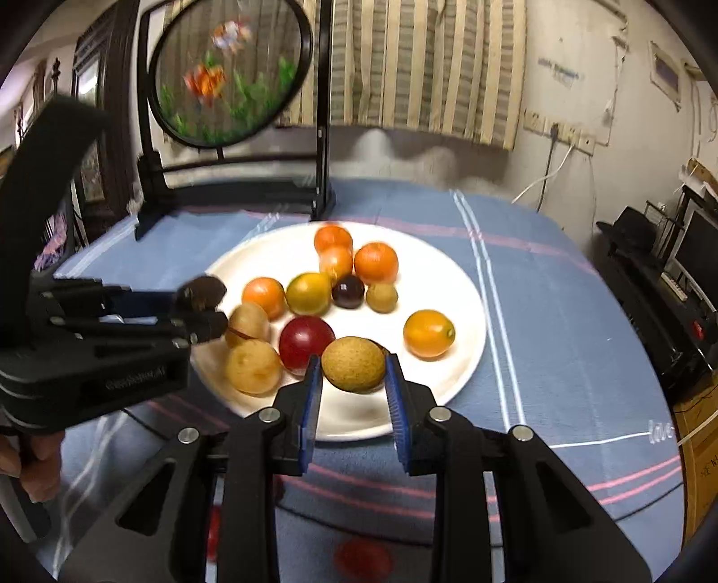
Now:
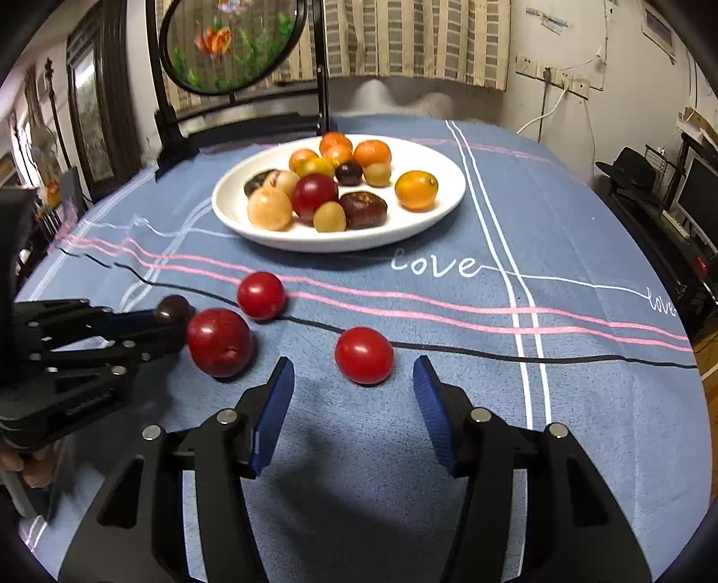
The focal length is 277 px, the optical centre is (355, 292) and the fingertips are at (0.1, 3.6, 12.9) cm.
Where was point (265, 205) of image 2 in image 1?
[248, 366]
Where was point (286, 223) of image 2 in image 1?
[274, 383]
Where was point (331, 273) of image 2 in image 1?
[325, 452]
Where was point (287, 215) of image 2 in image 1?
[275, 371]
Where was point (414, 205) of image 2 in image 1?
[425, 354]
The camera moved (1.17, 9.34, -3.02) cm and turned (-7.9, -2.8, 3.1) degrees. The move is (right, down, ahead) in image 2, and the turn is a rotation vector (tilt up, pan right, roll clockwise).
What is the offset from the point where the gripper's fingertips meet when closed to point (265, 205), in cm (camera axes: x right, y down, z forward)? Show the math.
Same point in image 1: (248, 366)
Lens distortion: too large to triangulate
Estimated depth ≈ 20.7 cm
Right of the camera ≈ -7.3 cm
Down from the camera ≈ -7.0 cm
From the fingertips = (right, down, depth) − fingertips = (-7.3, -7.0, 20.7) − (0.1, 3.6, 12.9) = (-7.4, -10.6, 7.8) cm
Between the fingers? no
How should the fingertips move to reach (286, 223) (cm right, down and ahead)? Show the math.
Same point in image 1: (274, 383)
Lens distortion: small
Without the rotation = (274, 383) rotated by (7.9, 2.8, -3.1) degrees = (295, 345)
Parallax in y = 345 − 223 = 122 px
Pixels from centre = 345 − 292 = 53 px
Depth = (focal length × move down − pixels from centre × move ahead) ÷ parallax = (277 × 9.34 − 53 × (-3.02)) ÷ 122 = (2587.18 − (-160.06)) ÷ 122 = 2747.24 ÷ 122 = 22.5 cm
Right of the camera ≈ -5.9 cm
Down from the camera ≈ -5.9 cm
From the fingertips = (right, down, depth) − fingertips = (-5.9, -5.9, 22.5) − (0.1, 3.6, 12.9) = (-6.0, -9.5, 9.6) cm
Between the fingers? no
